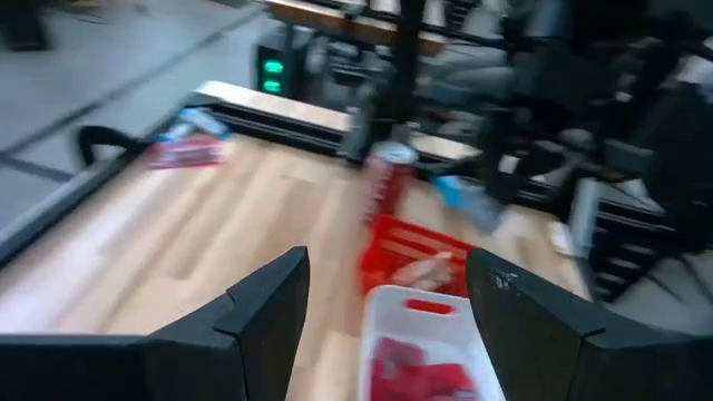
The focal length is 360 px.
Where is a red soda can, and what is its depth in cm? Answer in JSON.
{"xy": [392, 157], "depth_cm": 48.7}
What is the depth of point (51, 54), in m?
2.605
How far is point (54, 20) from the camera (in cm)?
302.5
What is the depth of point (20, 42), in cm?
256.4
